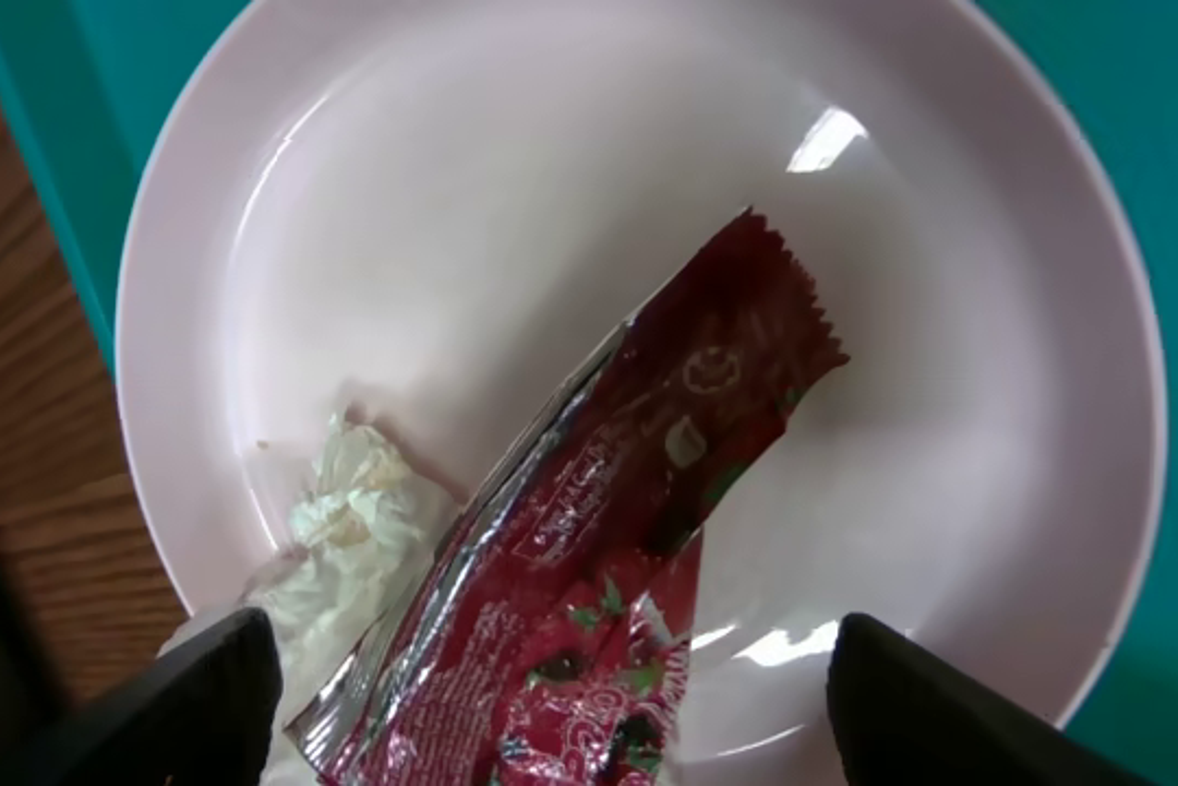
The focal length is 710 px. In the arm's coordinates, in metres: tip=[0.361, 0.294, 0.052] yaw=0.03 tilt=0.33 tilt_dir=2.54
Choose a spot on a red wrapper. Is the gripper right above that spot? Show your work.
Red wrapper: at (524, 695)
Going straight down, the gripper lands at: (586, 572)
Gap right in the picture ≈ -0.010 m
Gap up in the picture ≈ -0.025 m
Picture right, in the arm's axes = (cos(yaw), sin(yaw)) = (cos(0.03), sin(0.03)) = (1.000, 0.030)
Picture up, in the arm's axes = (-sin(yaw), cos(yaw)) = (-0.030, 1.000)
Move = gap right * picture right + gap up * picture up = -0.010 * (1.000, 0.030) + (-0.025) * (-0.030, 1.000) = (-0.009, -0.025) m
Goal = tip + move = (0.361, 0.294) + (-0.009, -0.025) = (0.352, 0.269) m
Distance to move = sqrt((-0.009)^2 + (-0.025)^2) = 0.027 m
Lined up (within 0.02 m)? 0.027 >= 0.02, so no
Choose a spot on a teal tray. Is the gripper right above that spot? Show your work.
Teal tray: at (1146, 62)
Going straight down, the gripper lands at: (586, 572)
Gap right in the picture ≈ 0.079 m
Gap up in the picture ≈ 0.081 m
Picture right, in the arm's axes = (cos(yaw), sin(yaw)) = (cos(0.03), sin(0.03)) = (1.000, 0.030)
Picture up, in the arm's axes = (-sin(yaw), cos(yaw)) = (-0.030, 1.000)
Move = gap right * picture right + gap up * picture up = 0.079 * (1.000, 0.030) + 0.081 * (-0.030, 1.000) = (0.077, 0.083) m
Goal = tip + move = (0.361, 0.294) + (0.077, 0.083) = (0.438, 0.377) m
Distance to move = sqrt(0.077^2 + 0.083^2) = 0.113 m
Lined up (within 0.02 m)? 0.113 >= 0.02, so no
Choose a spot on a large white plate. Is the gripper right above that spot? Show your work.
Large white plate: at (448, 167)
Going straight down, the gripper lands at: (586, 572)
Gap right in the picture ≈ -0.036 m
Gap up in the picture ≈ 0.066 m
Picture right, in the arm's axes = (cos(yaw), sin(yaw)) = (cos(0.03), sin(0.03)) = (1.000, 0.030)
Picture up, in the arm's axes = (-sin(yaw), cos(yaw)) = (-0.030, 1.000)
Move = gap right * picture right + gap up * picture up = -0.036 * (1.000, 0.030) + 0.066 * (-0.030, 1.000) = (-0.038, 0.065) m
Goal = tip + move = (0.361, 0.294) + (-0.038, 0.065) = (0.323, 0.359) m
Distance to move = sqrt((-0.038)^2 + 0.065^2) = 0.075 m
Lined up (within 0.02 m)? 0.075 >= 0.02, so no
